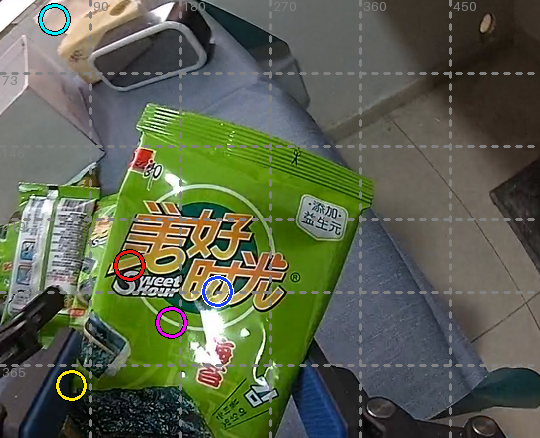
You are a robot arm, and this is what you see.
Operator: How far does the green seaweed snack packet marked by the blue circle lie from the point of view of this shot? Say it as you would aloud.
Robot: ten centimetres
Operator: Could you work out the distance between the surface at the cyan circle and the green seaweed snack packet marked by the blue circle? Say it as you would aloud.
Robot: forty-seven centimetres
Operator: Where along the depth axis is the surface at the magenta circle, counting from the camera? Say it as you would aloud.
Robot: nine centimetres
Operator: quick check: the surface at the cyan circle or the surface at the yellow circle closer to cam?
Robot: the surface at the yellow circle
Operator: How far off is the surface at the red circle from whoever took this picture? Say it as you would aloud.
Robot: nine centimetres
